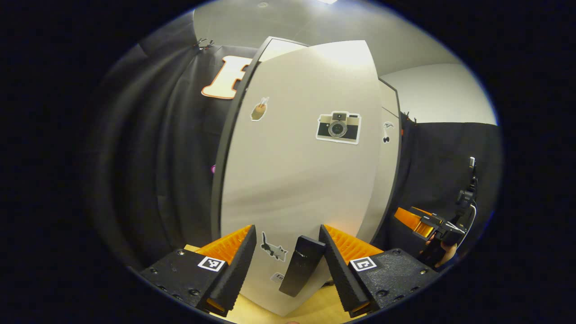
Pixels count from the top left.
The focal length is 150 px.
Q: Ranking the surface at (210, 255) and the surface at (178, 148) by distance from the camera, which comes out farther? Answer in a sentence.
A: Seen from the camera, of the surface at (210, 255) and the surface at (178, 148) the further one is the surface at (178, 148).
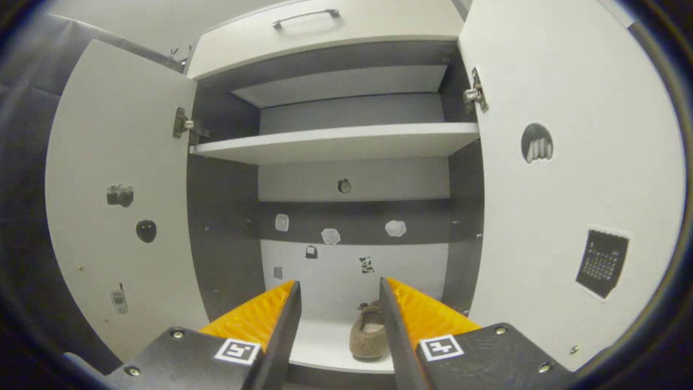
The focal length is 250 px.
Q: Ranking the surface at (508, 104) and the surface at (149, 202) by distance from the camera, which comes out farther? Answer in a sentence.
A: Seen from the camera, of the surface at (508, 104) and the surface at (149, 202) the further one is the surface at (149, 202).
